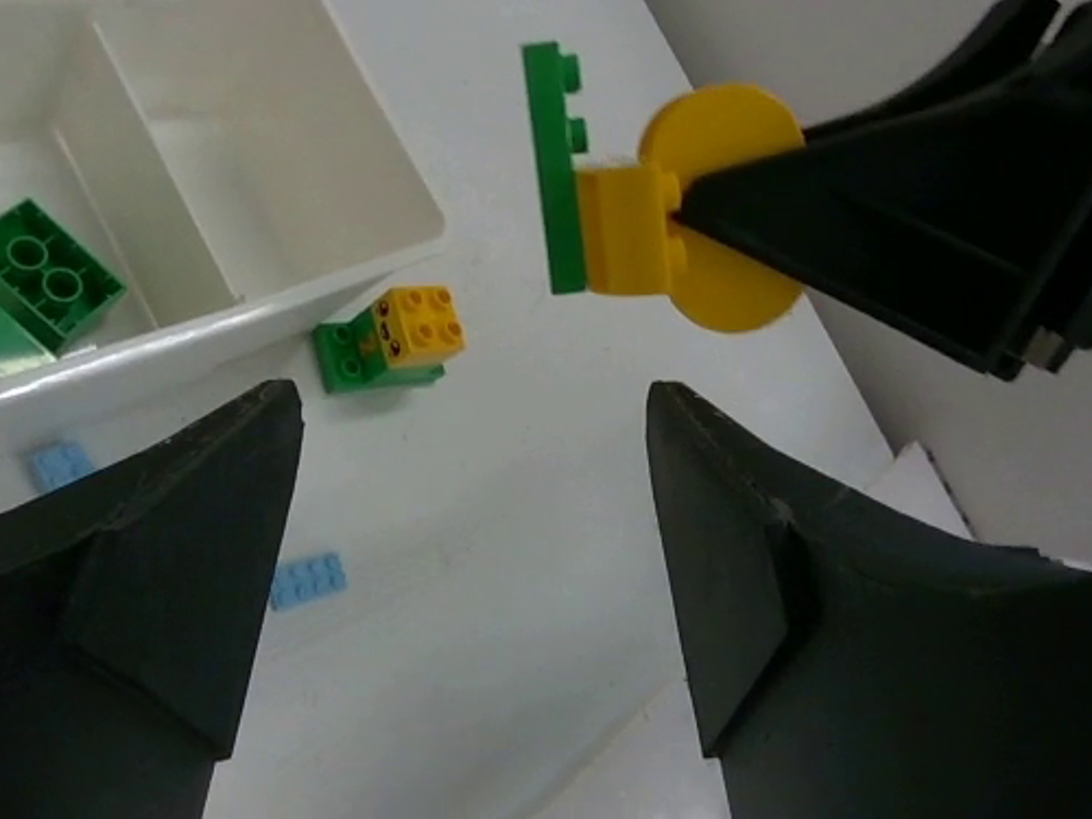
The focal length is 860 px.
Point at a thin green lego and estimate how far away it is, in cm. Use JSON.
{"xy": [549, 70], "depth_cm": 21.0}
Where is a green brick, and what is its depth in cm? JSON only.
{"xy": [25, 263], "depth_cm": 30.8}
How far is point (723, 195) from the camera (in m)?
0.208
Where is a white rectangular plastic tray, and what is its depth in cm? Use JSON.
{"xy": [180, 103], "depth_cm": 38.8}
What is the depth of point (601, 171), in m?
0.207
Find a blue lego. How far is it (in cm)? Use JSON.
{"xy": [60, 464], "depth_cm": 29.8}
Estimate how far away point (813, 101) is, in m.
0.730
